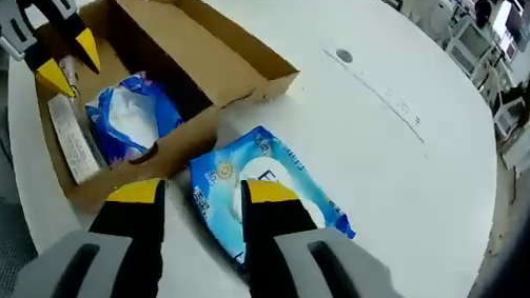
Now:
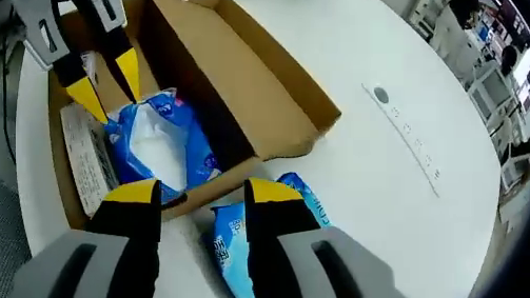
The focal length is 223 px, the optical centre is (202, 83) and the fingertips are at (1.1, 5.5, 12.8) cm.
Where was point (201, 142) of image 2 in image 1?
[170, 109]
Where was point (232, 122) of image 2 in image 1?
[191, 84]
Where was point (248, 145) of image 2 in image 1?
[206, 99]
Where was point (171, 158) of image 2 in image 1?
[145, 126]
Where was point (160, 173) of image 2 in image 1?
[137, 138]
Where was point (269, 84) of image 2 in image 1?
[227, 57]
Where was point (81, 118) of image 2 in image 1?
[66, 105]
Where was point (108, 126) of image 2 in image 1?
[89, 111]
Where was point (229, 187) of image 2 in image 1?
[194, 134]
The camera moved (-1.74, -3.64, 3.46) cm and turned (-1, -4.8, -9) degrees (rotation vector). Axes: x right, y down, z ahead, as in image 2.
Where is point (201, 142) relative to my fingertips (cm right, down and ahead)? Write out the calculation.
Same point in image 1: (170, 109)
Lens distortion: small
With the camera's turn undone = (170, 109) rotated by (1, 4.8, 9) degrees = (186, 101)
Shift in y = 101 − 142 = -41 px
Pixels from centre = 101 − 83 = 18 px
Depth = (focal length × move down − pixels from centre × move ahead) / shift = (223 × (-3.64) − 18 × 3.46) / (-41) = (-811.72 − 62.28) / (-41) = -874 / (-41) = 21.3 cm
Right of the camera = (x − centre x) × depth / focal length = (201 − 202) × 21.3 / 223 = -0.1 cm
Down from the camera = (y − centre y) × depth / focal length = (142 − 83) × 21.3 / 223 = 5.6 cm
Offset = (right, down, depth) − fingertips = (-0.1, 5.6, 21.3) − (1.1, 5.5, 12.8) = (-1.2, 0.1, 8.5) cm
If I closed now, would that point be between the fingertips? no
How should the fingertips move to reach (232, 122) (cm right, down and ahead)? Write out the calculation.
Same point in image 1: (191, 84)
Lens distortion: small
With the camera's turn undone = (191, 84) rotated by (1, 4.8, 9) degrees = (210, 80)
Shift in y = 80 − 122 = -42 px
Pixels from centre = 80 − 83 = -3 px
Depth = (focal length × move down − pixels from centre × move ahead) / shift = (223 × (-3.64) − (-3) × 3.46) / (-42) = (-811.72 − (-10.38)) / (-42) = -801.34 / (-42) = 19.1 cm
Right of the camera = (x − centre x) × depth / focal length = (232 − 202) × 19.1 / 223 = 2.6 cm
Down from the camera = (y − centre y) × depth / focal length = (122 − 83) × 19.1 / 223 = 3.3 cm
Offset = (right, down, depth) − fingertips = (2.6, 3.3, 19.1) − (1.1, 5.5, 12.8) = (1.5, -2.2, 6.3) cm
If I closed now, would that point be between the fingertips? no
